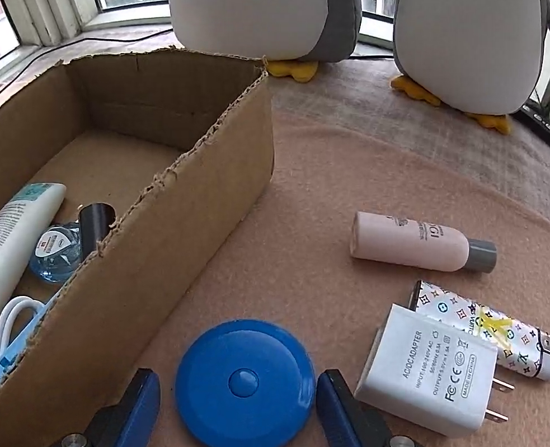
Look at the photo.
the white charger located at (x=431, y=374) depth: 10 cm
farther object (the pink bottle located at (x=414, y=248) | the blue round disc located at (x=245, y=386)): The pink bottle
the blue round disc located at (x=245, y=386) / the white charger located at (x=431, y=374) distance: 6 cm
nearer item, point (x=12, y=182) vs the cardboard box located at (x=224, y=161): The cardboard box located at (x=224, y=161)
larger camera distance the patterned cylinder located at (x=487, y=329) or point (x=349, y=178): Point (x=349, y=178)
